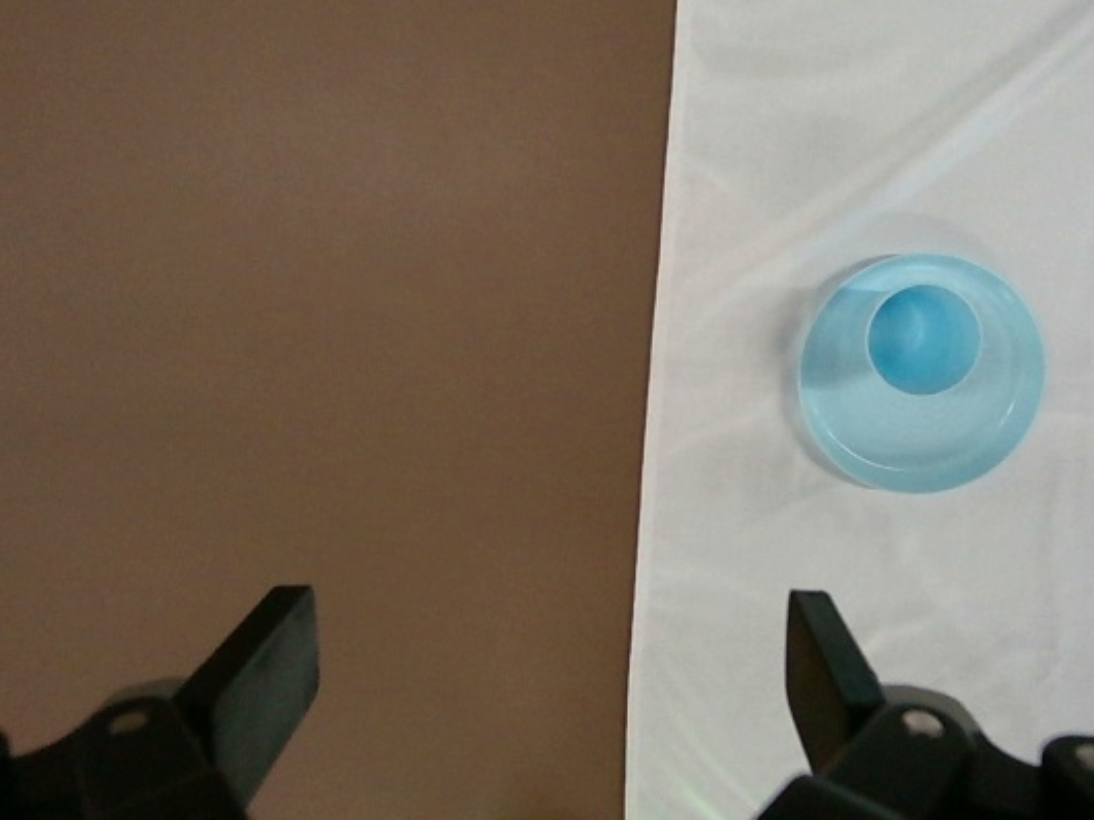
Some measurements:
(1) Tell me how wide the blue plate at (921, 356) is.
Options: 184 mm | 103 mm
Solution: 184 mm
